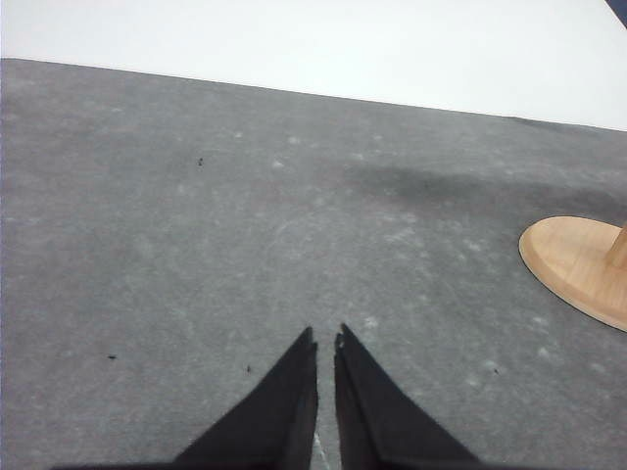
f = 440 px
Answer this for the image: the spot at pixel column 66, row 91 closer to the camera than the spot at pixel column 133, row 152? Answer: No
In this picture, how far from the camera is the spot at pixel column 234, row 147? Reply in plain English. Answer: Its depth is about 49.6 cm.
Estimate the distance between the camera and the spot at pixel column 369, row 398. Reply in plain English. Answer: Somewhere near 8.7 cm.
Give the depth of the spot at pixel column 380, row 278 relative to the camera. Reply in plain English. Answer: The spot at pixel column 380, row 278 sits about 33.4 cm away.
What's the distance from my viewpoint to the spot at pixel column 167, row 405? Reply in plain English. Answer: 22.4 cm from the camera.
